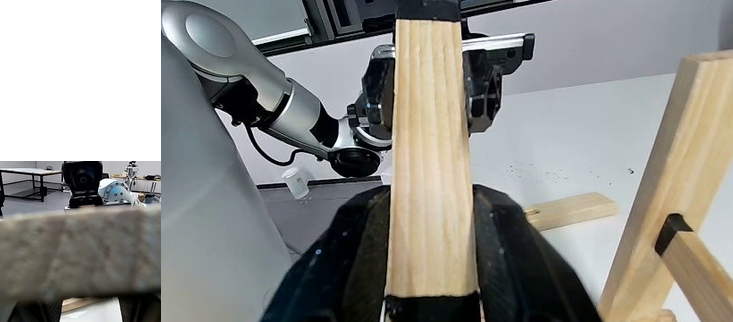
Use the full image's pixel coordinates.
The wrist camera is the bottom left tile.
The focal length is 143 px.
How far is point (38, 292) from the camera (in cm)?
5.1
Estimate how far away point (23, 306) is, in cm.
5.3
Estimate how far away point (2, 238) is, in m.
0.056
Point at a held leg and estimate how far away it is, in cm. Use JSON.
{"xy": [85, 255], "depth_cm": 5.1}
